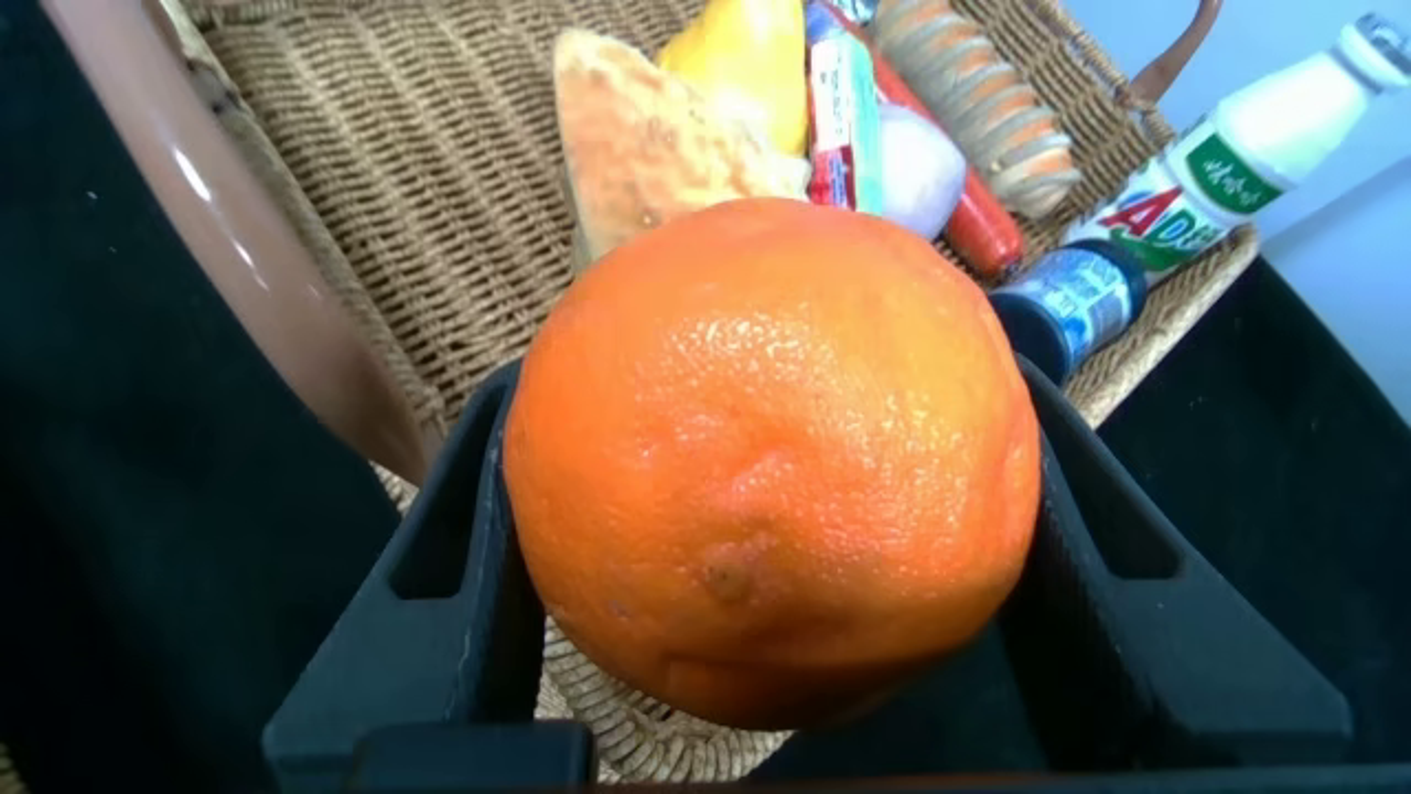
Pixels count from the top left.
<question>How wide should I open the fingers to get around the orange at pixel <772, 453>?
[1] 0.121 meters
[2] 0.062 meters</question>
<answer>[2] 0.062 meters</answer>
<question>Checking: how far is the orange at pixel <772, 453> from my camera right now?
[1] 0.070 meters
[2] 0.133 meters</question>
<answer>[1] 0.070 meters</answer>
